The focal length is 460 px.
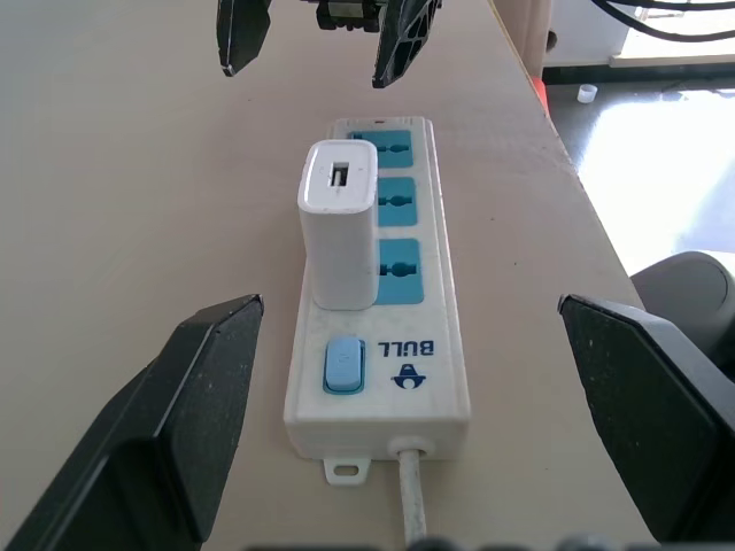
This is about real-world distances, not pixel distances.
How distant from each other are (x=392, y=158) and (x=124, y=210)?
15.5 centimetres

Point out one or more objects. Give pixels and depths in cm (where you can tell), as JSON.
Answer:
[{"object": "thin white cord", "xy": [411, 505]}, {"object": "white charger", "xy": [339, 235], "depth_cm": 13.2}, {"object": "power strip", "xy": [379, 378], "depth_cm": 14.1}]

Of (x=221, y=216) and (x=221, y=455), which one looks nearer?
(x=221, y=455)

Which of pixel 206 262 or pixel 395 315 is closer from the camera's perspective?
pixel 395 315

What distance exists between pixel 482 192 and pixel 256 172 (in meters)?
0.132

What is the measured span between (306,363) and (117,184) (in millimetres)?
199

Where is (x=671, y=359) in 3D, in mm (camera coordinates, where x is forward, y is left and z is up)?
(68, -46, -13)

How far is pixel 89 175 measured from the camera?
28.0 centimetres

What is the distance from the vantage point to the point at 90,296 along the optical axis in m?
0.213

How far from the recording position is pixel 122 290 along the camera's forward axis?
215 millimetres

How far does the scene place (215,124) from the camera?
12.13 inches

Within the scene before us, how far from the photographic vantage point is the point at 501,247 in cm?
22.0

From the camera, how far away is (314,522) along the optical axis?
146 mm

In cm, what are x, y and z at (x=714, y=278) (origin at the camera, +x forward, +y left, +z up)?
(33.0, -25.6, 0.0)

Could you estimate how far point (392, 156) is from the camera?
0.706 ft

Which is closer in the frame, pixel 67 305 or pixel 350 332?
pixel 350 332

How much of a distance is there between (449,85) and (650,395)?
30.3 centimetres

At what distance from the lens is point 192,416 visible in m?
0.066
